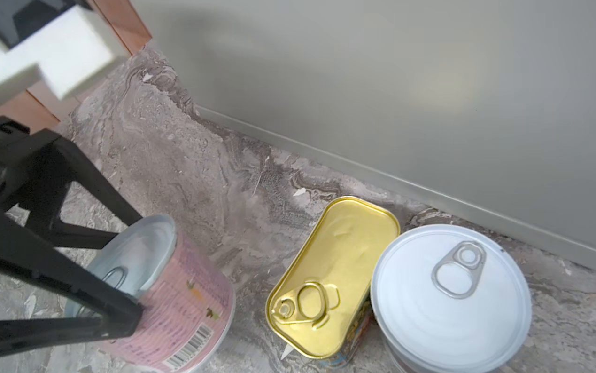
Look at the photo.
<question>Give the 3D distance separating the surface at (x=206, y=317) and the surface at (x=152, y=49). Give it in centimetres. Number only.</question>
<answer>55.9</answer>
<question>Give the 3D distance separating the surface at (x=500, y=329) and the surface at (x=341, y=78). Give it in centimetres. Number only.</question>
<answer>16.4</answer>
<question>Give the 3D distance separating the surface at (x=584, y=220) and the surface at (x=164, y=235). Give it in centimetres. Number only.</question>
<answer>24.1</answer>
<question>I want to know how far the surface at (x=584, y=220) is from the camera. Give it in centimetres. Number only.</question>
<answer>18.0</answer>
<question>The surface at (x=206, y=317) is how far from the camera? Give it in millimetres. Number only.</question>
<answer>177</answer>
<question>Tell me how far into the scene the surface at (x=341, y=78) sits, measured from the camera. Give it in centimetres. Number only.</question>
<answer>21.7</answer>
